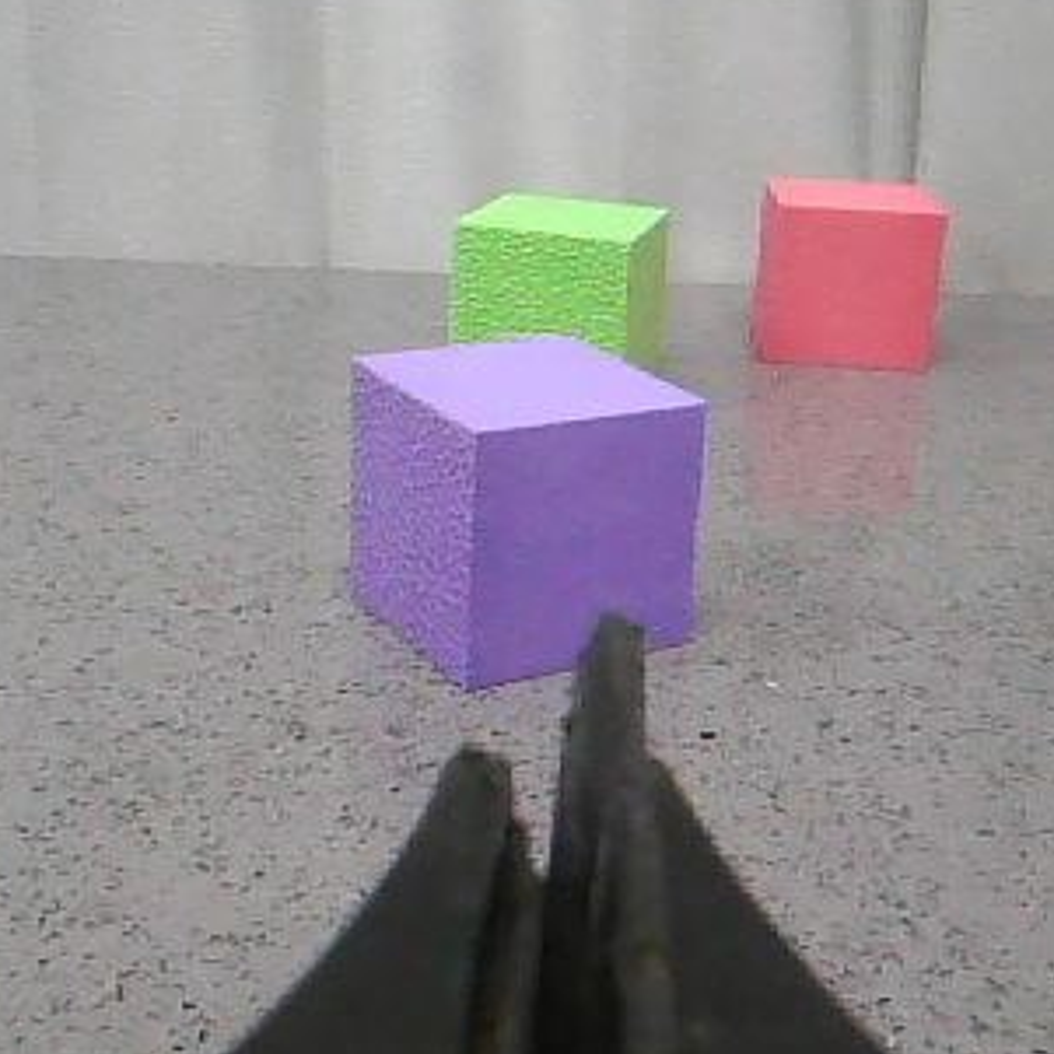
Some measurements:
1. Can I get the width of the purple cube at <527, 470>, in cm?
8.1 centimeters
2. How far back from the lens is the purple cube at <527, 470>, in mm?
359 millimeters
